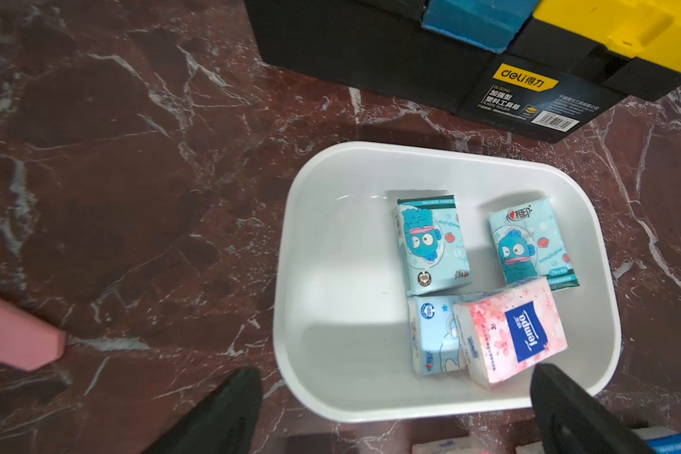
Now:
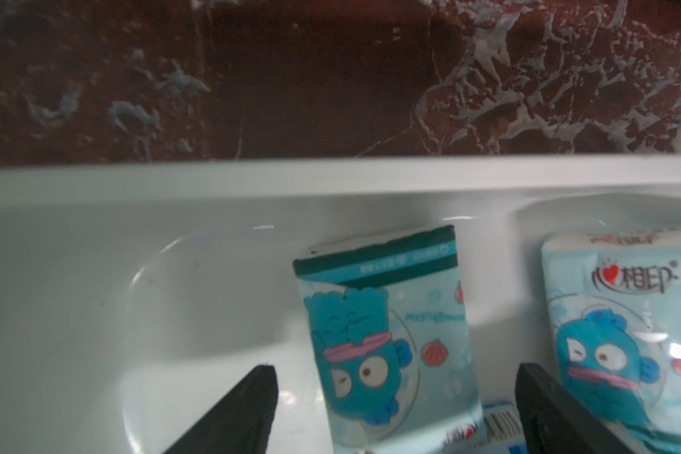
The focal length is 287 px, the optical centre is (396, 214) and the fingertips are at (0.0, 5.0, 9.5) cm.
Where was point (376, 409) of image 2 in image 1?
[429, 254]
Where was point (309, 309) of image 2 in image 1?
[403, 215]
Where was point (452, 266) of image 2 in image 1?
[454, 207]
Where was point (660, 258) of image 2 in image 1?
[525, 205]
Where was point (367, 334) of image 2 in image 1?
[425, 225]
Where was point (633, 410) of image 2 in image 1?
[530, 270]
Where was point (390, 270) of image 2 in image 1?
[432, 204]
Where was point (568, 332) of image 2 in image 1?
[501, 244]
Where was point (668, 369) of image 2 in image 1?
[537, 246]
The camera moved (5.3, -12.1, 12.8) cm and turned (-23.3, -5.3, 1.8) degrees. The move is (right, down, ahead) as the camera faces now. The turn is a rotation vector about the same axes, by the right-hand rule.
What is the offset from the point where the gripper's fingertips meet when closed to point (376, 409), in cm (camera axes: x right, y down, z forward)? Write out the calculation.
Match in image 1: (429, 254)
Lens distortion: small
With the camera's turn undone = (429, 254) rotated by (23.3, 5.3, -1.8) degrees = (457, 133)
Disparity in y = 133 - 409 = -276 px
Pixels from centre = 133 - 214 = -81 px
Depth = (focal length · move down - pixels from centre · move ahead) / disparity = (287 · (-12.1) - (-81) · 12.8) / (-276) = (-3472.7 - (-1036.8)) / (-276) = -2435.9 / (-276) = 8.8 cm
Right of the camera ≈ -0.6 cm
Down from the camera ≈ 5.6 cm
Offset = (right, down, depth) - fingertips = (-0.6, 5.6, 8.8) - (0.0, 5.0, 9.5) = (-0.6, 0.6, -0.7) cm
Would the fingertips close on that exact spot? yes
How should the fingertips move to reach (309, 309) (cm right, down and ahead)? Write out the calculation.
Match in image 1: (403, 215)
Lens distortion: small
With the camera's turn undone = (403, 215) rotated by (23.3, 5.3, -1.8) degrees = (430, 90)
Disparity in y = 90 - 309 = -219 px
Pixels from centre = 90 - 214 = -124 px
Depth = (focal length · move down - pixels from centre · move ahead) / disparity = (287 · (-12.1) - (-124) · 12.8) / (-219) = (-3472.7 - (-1587.2)) / (-219) = -1885.5 / (-219) = 8.6 cm
Right of the camera = (x - centre x) · depth / focal length = (309 - 396) · 8.6 / 287 = -2.6 cm
Down from the camera = (y - centre y) · depth / focal length = (309 - 214) · 8.6 / 287 = 2.8 cm
Offset = (right, down, depth) - fingertips = (-2.6, 2.8, 8.6) - (0.0, 5.0, 9.5) = (-2.6, -2.2, -0.9) cm
Would the fingertips close on that exact spot? no
